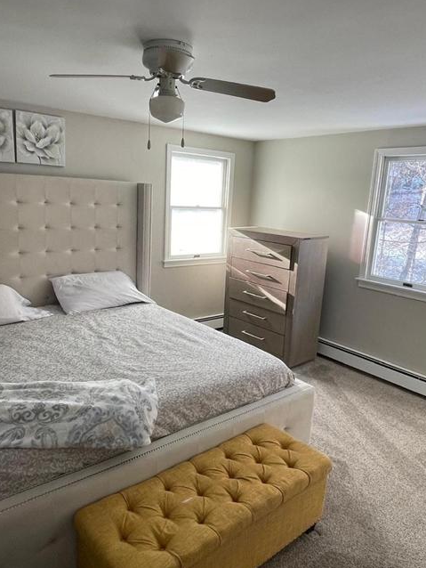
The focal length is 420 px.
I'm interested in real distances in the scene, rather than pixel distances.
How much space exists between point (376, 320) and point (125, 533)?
118 inches

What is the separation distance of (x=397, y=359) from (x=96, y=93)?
3.15m

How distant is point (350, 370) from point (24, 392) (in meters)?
3.05

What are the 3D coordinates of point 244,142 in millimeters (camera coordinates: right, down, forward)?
(346, -1568, 4687)

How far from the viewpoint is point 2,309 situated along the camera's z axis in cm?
279

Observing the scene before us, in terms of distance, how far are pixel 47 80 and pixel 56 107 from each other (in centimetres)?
83

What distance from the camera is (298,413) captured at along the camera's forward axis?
7.77 ft

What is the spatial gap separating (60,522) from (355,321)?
312cm

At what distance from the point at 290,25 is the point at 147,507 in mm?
1843

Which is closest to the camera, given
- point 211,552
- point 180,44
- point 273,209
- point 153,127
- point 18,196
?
point 211,552

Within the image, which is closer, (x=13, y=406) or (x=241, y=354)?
(x=13, y=406)

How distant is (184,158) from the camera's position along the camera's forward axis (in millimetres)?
4246

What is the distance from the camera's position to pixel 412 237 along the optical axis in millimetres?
3534

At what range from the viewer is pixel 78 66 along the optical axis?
6.97 feet

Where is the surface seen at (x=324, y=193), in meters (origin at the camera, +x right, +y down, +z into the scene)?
(1.09, -0.89, 4.14)

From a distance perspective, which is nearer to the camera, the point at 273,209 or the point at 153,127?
the point at 153,127

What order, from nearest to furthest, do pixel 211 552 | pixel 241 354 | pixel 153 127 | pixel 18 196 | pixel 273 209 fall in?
pixel 211 552
pixel 241 354
pixel 18 196
pixel 153 127
pixel 273 209

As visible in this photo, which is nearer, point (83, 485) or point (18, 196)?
point (83, 485)

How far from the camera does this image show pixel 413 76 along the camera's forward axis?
207 centimetres

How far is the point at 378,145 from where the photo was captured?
3.64m

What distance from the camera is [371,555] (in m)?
1.85

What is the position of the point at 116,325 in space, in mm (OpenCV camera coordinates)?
(-666, 285, 2843)

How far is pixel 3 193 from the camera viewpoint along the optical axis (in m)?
3.03
